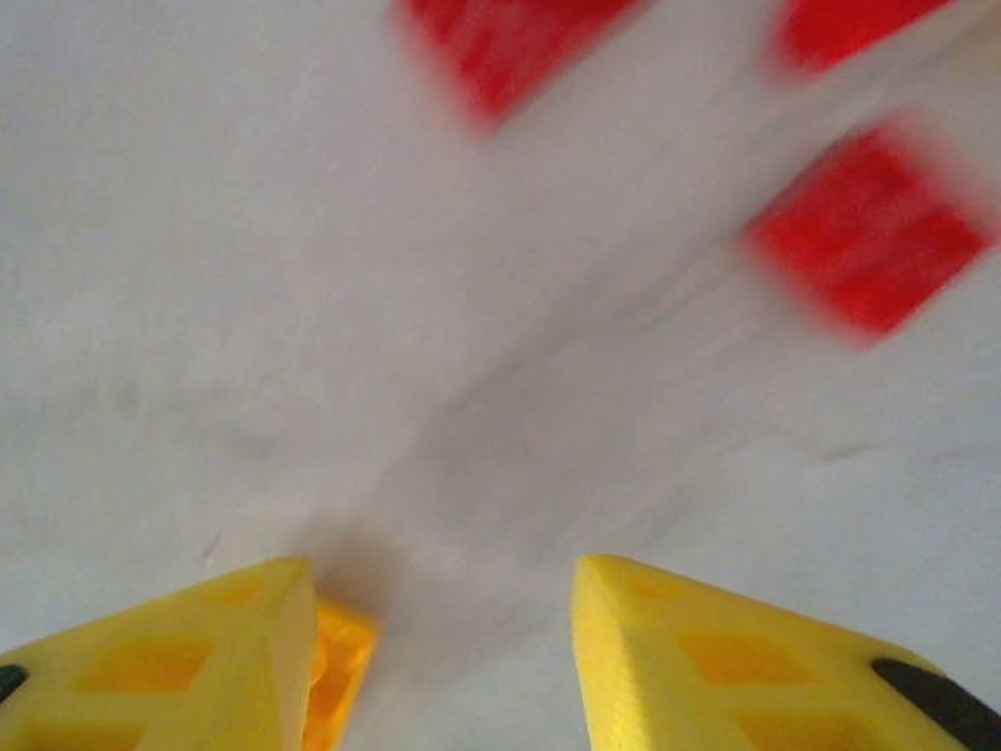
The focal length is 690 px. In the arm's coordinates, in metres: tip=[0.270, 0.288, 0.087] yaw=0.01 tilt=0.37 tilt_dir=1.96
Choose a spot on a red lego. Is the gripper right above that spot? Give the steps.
Red lego: at (869, 231)
Going straight down, the gripper lands at: (484, 441)
Offset right in the picture ≈ 0.074 m
Offset up in the picture ≈ 0.049 m
Picture right, in the arm's axes = (cos(yaw), sin(yaw)) = (cos(0.01), sin(0.01)) = (1.000, 0.010)
Picture up, in the arm's axes = (-sin(yaw), cos(yaw)) = (-0.010, 1.000)
Move = offset right × picture right + offset up × picture up = 0.074 × (1.000, 0.010) + 0.049 × (-0.010, 1.000) = (0.074, 0.050) m
Target = tip + move = (0.270, 0.288) + (0.074, 0.050) = (0.344, 0.338) m
Length of the move = √(0.074² + 0.050²) = 0.089 m
Lined up (within 0.02 m)? 0.089 ≥ 0.02, so no
